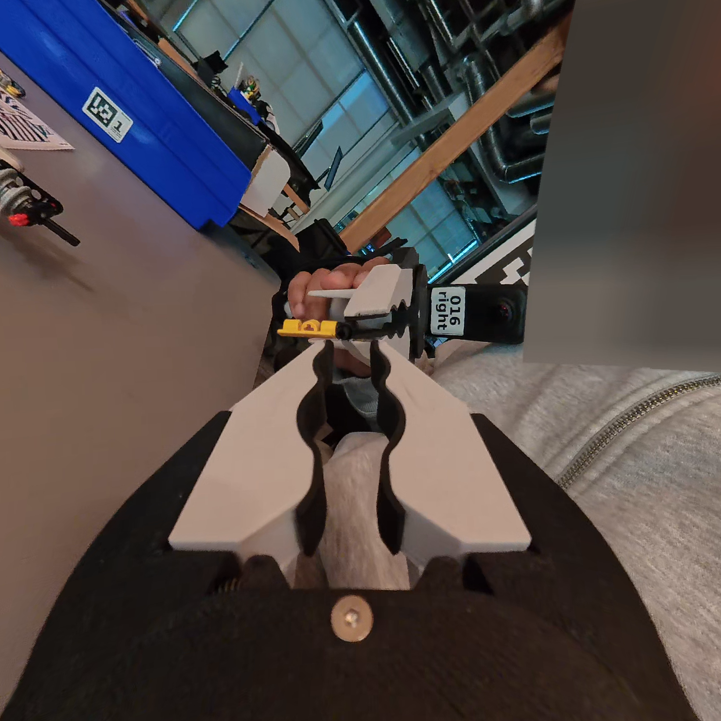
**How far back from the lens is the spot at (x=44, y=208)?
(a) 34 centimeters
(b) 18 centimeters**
b

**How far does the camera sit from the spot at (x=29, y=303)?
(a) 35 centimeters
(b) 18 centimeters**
b

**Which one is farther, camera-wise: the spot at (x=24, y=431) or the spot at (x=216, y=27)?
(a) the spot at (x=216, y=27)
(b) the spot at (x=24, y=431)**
a

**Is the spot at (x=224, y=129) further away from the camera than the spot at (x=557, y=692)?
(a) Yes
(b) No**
a

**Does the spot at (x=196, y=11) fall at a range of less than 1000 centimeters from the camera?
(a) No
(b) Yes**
b

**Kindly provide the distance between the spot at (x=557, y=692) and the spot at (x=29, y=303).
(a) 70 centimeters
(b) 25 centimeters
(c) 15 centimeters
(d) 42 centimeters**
b

